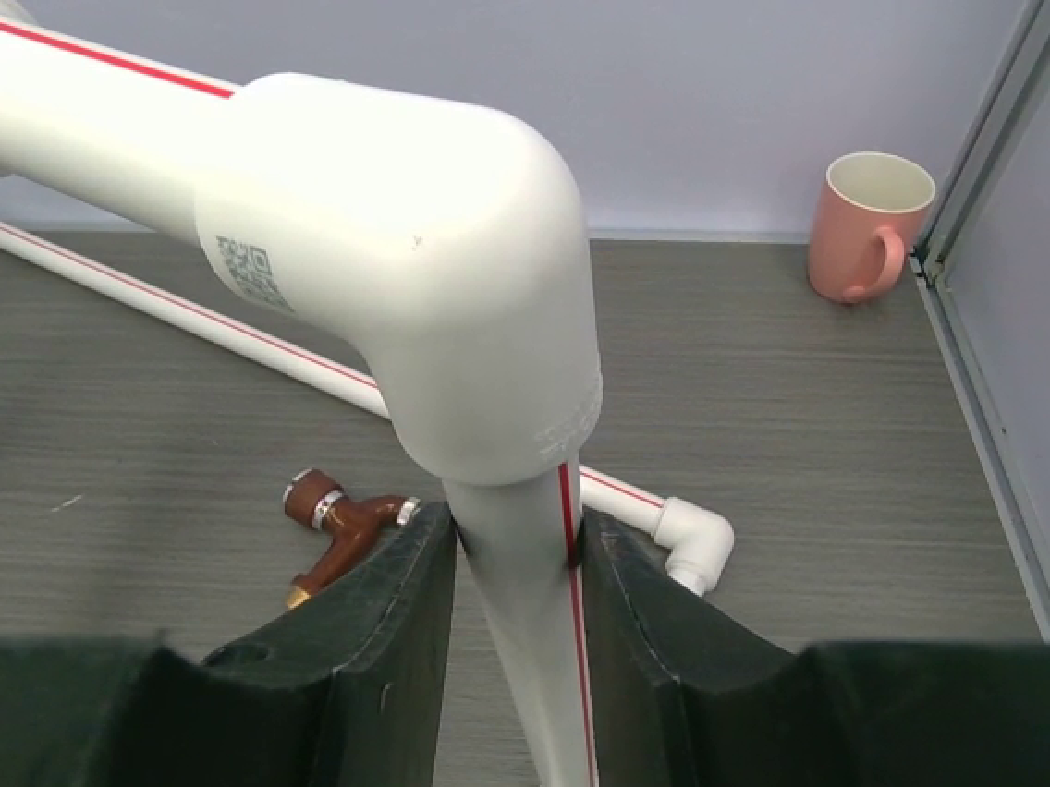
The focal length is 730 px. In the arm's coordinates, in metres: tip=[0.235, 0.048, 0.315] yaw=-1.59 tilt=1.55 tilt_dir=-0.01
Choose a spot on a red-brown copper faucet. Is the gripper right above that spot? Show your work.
Red-brown copper faucet: at (317, 503)
Spot straight below the gripper: (514, 530)
Error right in the image ≈ -0.158 m
Error up in the image ≈ 0.193 m
Image right, in the arm's axes = (cos(yaw), sin(yaw)) = (cos(-1.59), sin(-1.59)) = (-0.019, -1.000)
Image up, in the arm's axes = (-sin(yaw), cos(yaw)) = (1.000, -0.019)
Move = error right · image right + error up · image up = -0.158 · (-0.019, -1.000) + 0.193 · (1.000, -0.019) = (0.196, 0.154) m
Goal = tip + move = (0.235, 0.048) + (0.196, 0.154) = (0.431, 0.202) m
Distance to move = √(0.196² + 0.154²) = 0.249 m
Lined up (within 0.02 m)? 0.249 ≥ 0.02, so no
